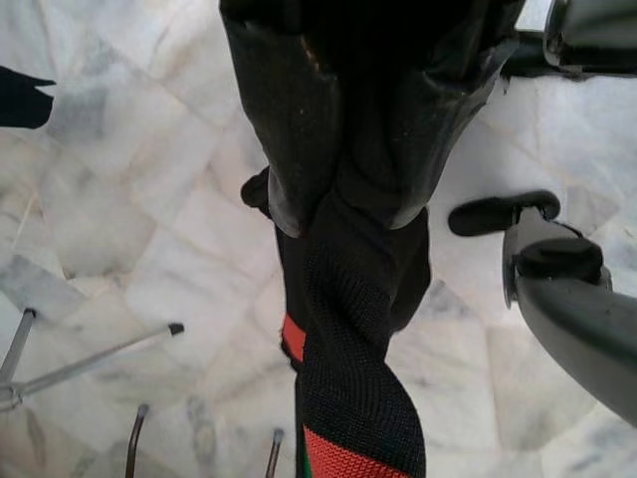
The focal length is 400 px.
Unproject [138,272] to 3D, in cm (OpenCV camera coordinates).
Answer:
(-43.0, 5.8, 94.3)

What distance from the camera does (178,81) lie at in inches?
30.45

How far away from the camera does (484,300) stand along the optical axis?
78.2cm

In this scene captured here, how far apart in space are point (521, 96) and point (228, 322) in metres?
0.758

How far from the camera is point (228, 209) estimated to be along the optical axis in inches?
33.23

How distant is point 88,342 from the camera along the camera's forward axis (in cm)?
104.7

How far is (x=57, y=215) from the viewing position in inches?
37.06

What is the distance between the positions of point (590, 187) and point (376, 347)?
0.771 m

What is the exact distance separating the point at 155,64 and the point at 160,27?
6.7 centimetres

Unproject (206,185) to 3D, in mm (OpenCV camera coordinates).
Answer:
(-237, -132, 836)

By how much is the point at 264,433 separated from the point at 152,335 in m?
0.397

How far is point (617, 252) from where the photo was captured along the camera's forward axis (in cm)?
70.2

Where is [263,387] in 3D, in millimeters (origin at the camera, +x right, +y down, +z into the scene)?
(-139, 351, 993)

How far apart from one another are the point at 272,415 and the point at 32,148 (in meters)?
0.862

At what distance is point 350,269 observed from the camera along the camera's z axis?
0.246ft

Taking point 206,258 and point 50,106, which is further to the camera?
point 206,258

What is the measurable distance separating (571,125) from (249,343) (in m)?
0.790

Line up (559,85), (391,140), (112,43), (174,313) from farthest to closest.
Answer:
(174,313)
(112,43)
(559,85)
(391,140)

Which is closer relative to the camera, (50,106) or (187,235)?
(50,106)

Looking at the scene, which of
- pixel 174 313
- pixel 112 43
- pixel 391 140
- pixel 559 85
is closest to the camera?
pixel 391 140

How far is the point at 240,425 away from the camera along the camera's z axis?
1.052 m

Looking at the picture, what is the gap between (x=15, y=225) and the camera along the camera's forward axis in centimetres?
97.5

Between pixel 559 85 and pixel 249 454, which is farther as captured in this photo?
pixel 249 454
